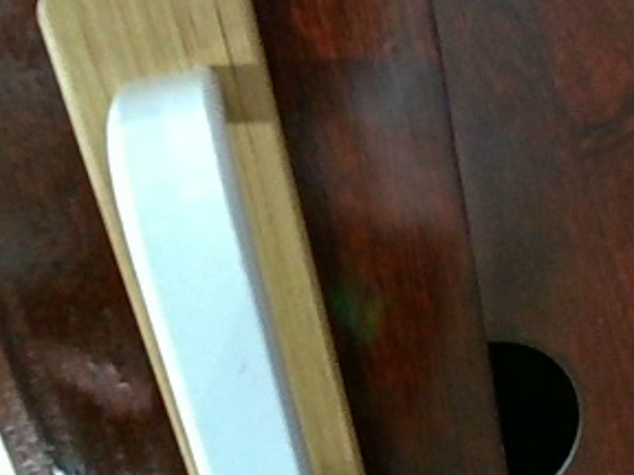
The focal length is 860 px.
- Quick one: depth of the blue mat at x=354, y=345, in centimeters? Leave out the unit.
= not found
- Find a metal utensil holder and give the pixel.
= not in view
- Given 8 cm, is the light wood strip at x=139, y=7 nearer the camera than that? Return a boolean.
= false
